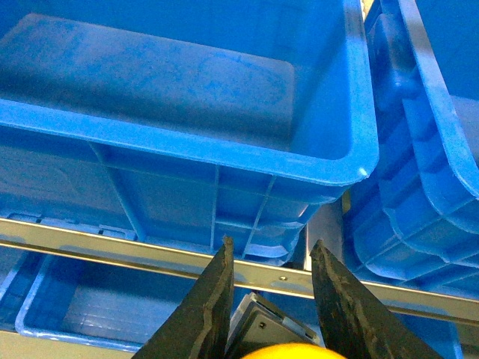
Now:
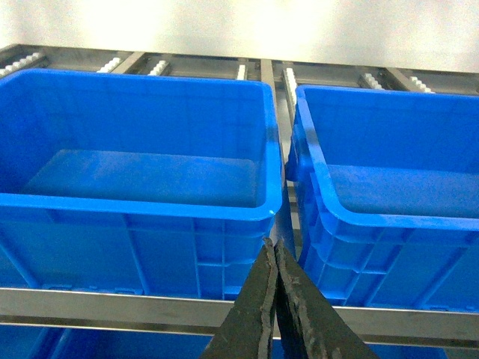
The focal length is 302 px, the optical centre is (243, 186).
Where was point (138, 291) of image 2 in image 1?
[129, 233]
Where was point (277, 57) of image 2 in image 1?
out of view
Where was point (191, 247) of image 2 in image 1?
[209, 201]
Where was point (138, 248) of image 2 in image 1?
[127, 190]
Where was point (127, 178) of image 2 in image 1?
[122, 68]
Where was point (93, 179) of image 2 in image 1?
[76, 63]
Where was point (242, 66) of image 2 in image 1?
out of view
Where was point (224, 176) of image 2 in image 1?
[253, 81]
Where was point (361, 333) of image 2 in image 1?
[402, 308]
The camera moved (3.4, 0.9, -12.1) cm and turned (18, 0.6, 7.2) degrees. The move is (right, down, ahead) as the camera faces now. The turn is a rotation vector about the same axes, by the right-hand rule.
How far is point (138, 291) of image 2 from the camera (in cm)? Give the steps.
Same point in image 1: (129, 233)
Lens distortion: small
With the camera's turn undone = (129, 233) rotated by (-18, -0.6, -7.2) degrees = (126, 356)
Disparity in y = 356 - 291 = 65 px
Pixels from centre = 356 - 186 = 170 px
Depth = (focal length * move down - pixels from centre * move ahead) / disparity = (302 * 0.9 - 170 * (-12.1)) / 65 = (271.8 - (-2057)) / 65 = 2328.8 / 65 = 35.8 cm
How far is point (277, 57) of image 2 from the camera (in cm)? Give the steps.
Same point in image 1: out of view, so can't triangulate
Depth ~ 107.1 cm
